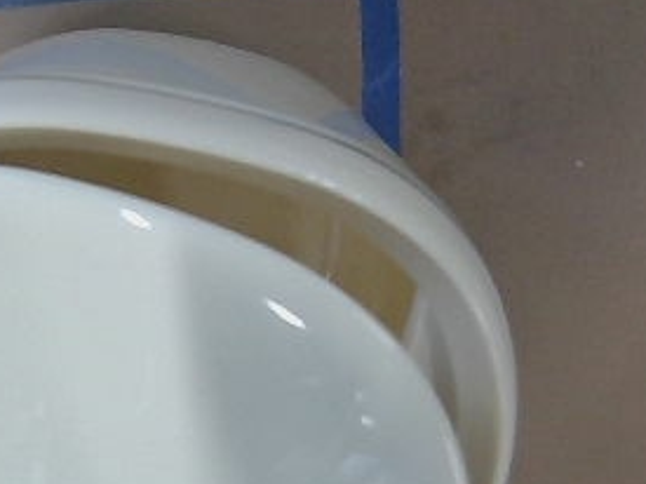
I'd like the distance from the camera to the lid at [85, 461].
(A) 56.8cm
(B) 16.5cm
(C) 30.6cm
(D) 8.9cm
B

What is the depth value of the point at [221, 351]?
(A) 15.9cm
(B) 72.3cm
(C) 26.3cm
(D) 43.6cm
A

how far away is the point at [358, 431] from the camera in this shot
(A) 4.9cm
(B) 9.0cm
(C) 2.7cm
(D) 16.4cm
D

Check which of the point at [447, 323] and the point at [644, 247] is farther from the camera.
(A) the point at [447, 323]
(B) the point at [644, 247]
B

The lid at [85, 461] to the point at [447, 323], how far?
(A) 3.3cm
(B) 6.0cm
(C) 11.0cm
(D) 1.8cm
B

For this photo, is the point at [111, 431] or the point at [266, 29] closer to the camera?
(A) the point at [266, 29]
(B) the point at [111, 431]
B

How much distance separates the camera from the point at [555, 113]?
(A) 57.8cm
(B) 30.3cm
(C) 8.3cm
(D) 15.9cm
B

dist the point at [221, 351] to the point at [644, 247]?
(A) 19.0cm
(B) 5.6cm
(C) 12.6cm
(D) 8.4cm
A

